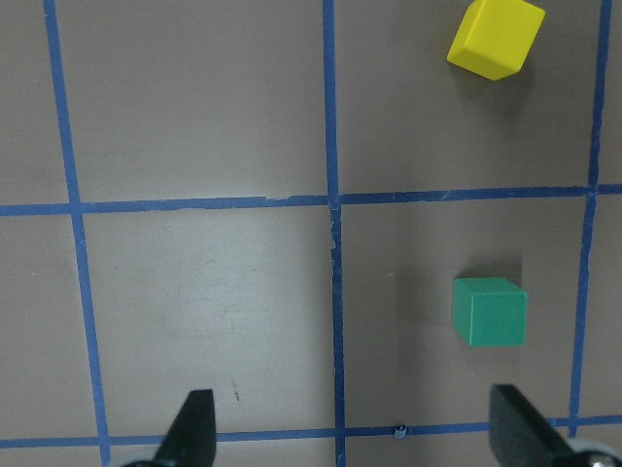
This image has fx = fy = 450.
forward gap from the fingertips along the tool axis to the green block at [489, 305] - 9 inches.
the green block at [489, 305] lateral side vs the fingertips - Right.
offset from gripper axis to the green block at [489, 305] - 6 inches right, then 1 inch down.
